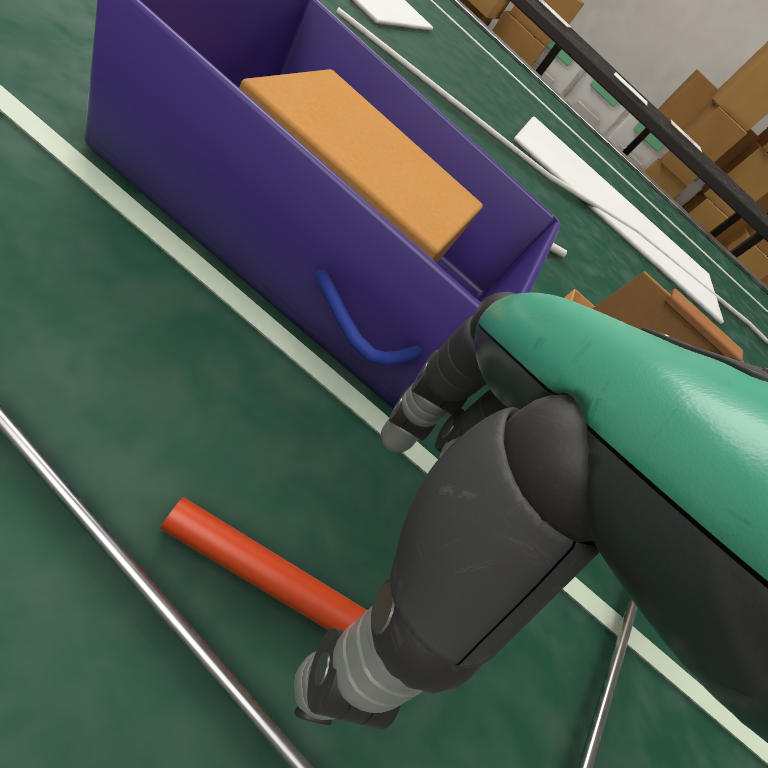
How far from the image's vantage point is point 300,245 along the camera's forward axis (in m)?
0.356

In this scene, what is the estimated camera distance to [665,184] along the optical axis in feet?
14.142

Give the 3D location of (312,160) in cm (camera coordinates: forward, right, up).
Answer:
(31.6, -4.7, 14.8)

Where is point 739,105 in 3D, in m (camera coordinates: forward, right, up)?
(3.822, 2.843, 2.227)

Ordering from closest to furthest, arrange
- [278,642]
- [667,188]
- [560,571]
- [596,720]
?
[560,571] → [278,642] → [596,720] → [667,188]

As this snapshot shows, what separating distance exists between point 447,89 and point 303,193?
87.3 centimetres

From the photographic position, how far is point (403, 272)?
1.089 ft

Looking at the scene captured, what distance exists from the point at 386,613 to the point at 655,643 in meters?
0.427

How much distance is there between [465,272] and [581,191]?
0.682 metres

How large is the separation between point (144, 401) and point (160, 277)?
0.362 feet

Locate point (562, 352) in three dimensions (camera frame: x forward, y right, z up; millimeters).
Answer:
(105, 39, 7)

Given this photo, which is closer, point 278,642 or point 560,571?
point 560,571

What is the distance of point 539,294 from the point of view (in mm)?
139

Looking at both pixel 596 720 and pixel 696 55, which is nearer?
pixel 596 720

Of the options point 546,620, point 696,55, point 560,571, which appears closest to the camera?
point 560,571

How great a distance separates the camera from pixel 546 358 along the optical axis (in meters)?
0.108

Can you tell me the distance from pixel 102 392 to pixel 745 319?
4.810 feet

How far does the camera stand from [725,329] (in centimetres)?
113.4

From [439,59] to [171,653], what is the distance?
50.38 inches

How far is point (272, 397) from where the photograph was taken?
35.5cm

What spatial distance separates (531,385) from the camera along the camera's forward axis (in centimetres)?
11.0

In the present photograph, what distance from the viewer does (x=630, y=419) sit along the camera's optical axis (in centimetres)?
8.1
